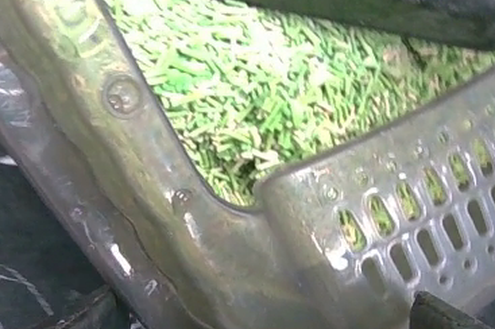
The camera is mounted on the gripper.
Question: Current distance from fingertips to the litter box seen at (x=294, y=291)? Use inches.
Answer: 0.6 in

